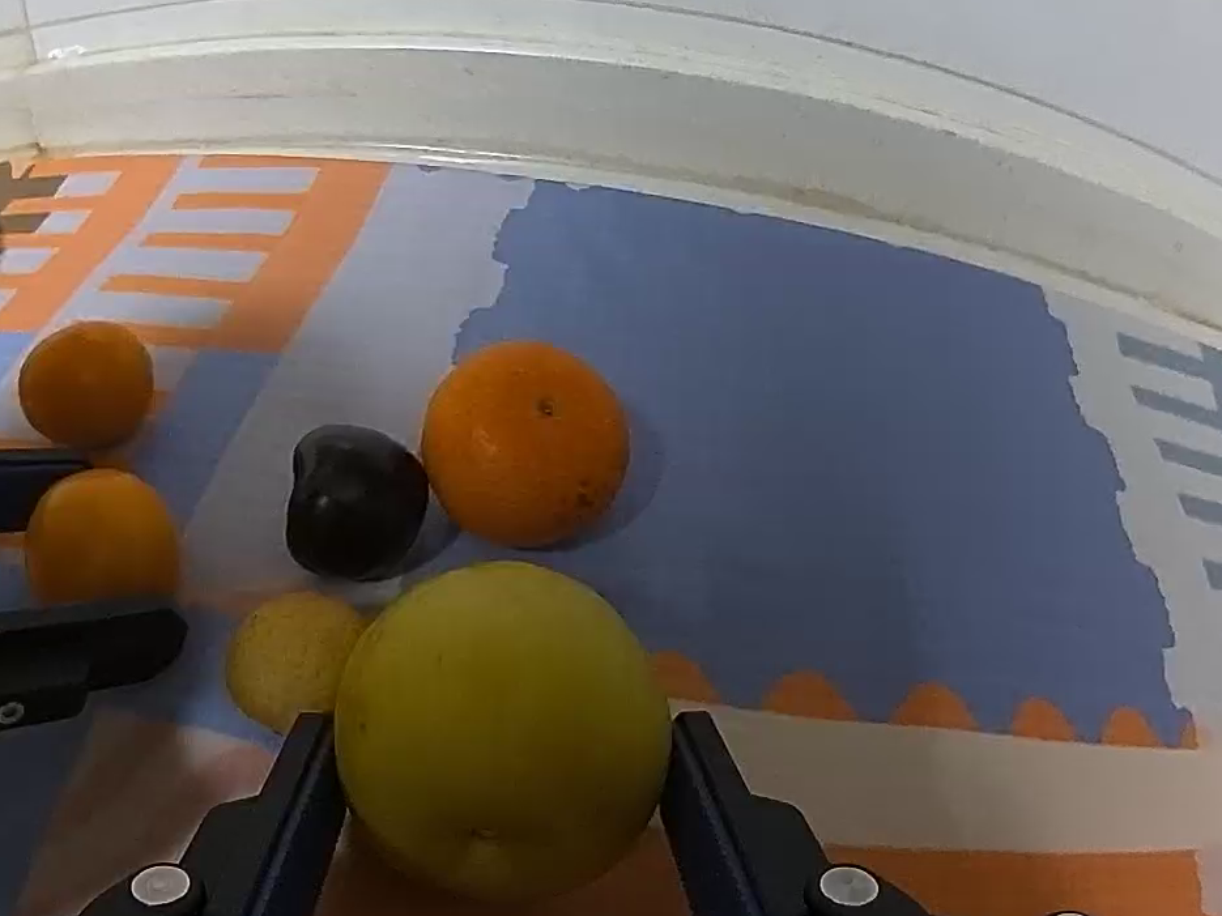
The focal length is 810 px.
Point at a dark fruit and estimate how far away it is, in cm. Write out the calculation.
Position in the image: (356, 508)
Edge pixels: (349, 579), (366, 429)
Apparent span = √((366 - 349)² + (579 - 429)²) = 151 px
Real span ≈ 2.9 cm
Distance = focal length · real span / apparent span = 810 · 2.9 / 151 = 15.6 cm
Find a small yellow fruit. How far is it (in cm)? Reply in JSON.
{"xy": [290, 651], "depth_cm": 12.4}
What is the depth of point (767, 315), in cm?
21.9
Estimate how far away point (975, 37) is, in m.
0.21
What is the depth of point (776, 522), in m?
0.17
